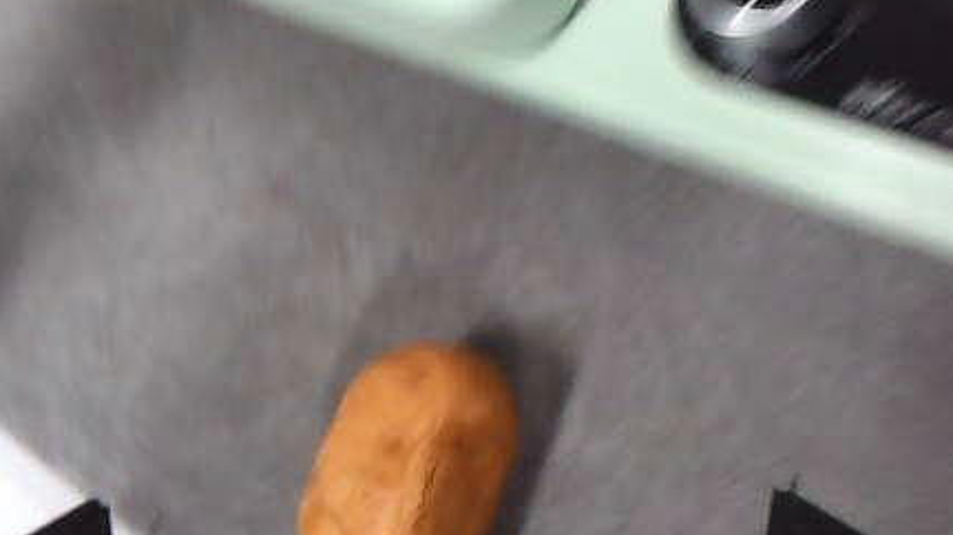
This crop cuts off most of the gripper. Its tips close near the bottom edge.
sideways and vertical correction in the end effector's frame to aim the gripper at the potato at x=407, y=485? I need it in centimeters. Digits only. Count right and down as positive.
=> [-0.9, 8.4]
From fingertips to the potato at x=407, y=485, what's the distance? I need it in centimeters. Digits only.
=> 16.6
